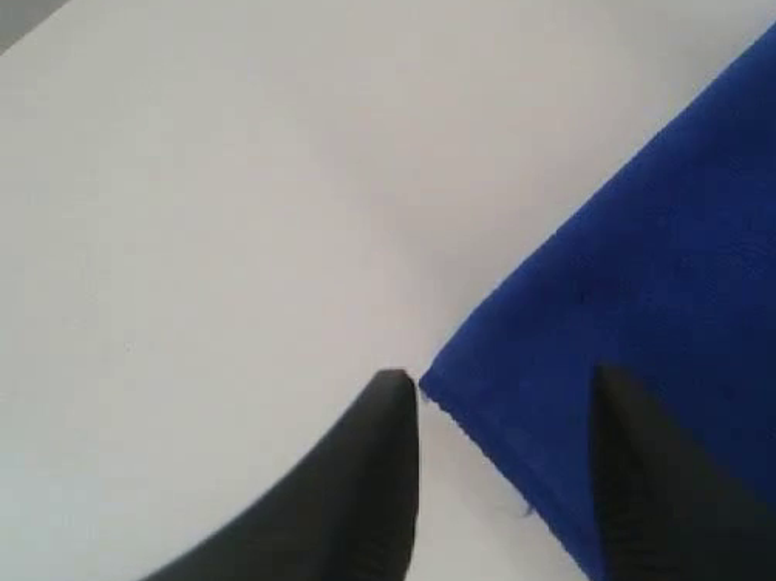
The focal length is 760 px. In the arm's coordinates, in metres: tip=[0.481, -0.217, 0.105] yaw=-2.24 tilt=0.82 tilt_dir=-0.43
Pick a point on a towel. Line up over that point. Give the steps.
Towel: pixel (773, 255)
Going straight down, the gripper lands at: (578, 478)
Gap right in the picture ≈ 0.053 m
Gap up in the picture ≈ 0.052 m
Picture right, in the arm's axes = (cos(yaw), sin(yaw)) = (cos(-2.24), sin(-2.24)) = (-0.620, -0.784)
Picture up, in the arm's axes = (-sin(yaw), cos(yaw)) = (0.784, -0.620)
Move = gap right × picture right + gap up × picture up = 0.053 × (-0.620, -0.784) + 0.052 × (0.784, -0.620) = (0.008, -0.074) m
Target = tip + move = (0.481, -0.217) + (0.008, -0.074) = (0.489, -0.291) m
Distance to move = √(0.008² + (-0.074)²) = 0.074 m
Lined up to begin with (within 0.02 m)? 0.074 ≥ 0.02, so no
